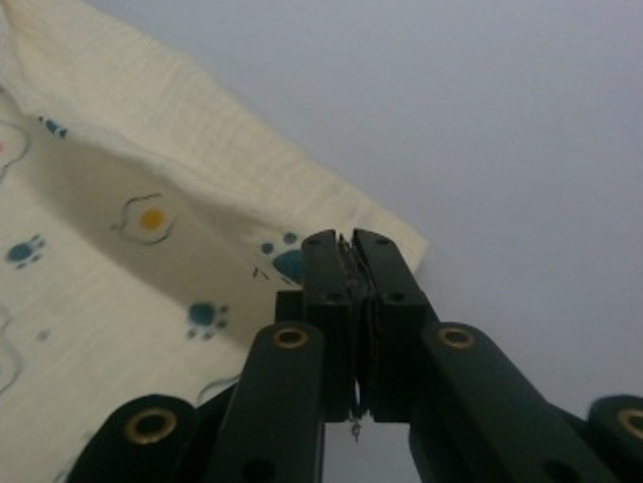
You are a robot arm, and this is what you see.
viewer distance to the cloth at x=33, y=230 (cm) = 18.5
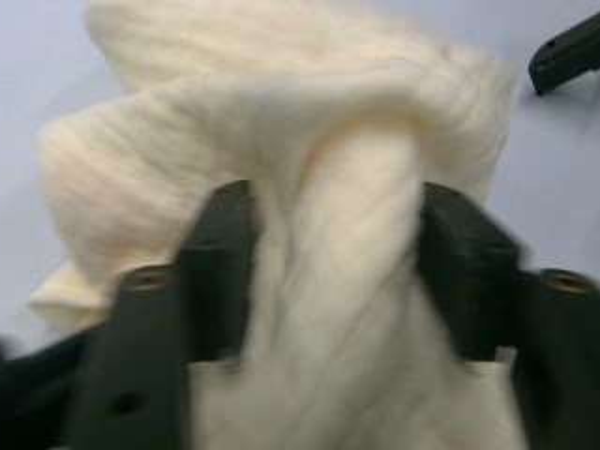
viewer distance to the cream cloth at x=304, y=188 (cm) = 10.0
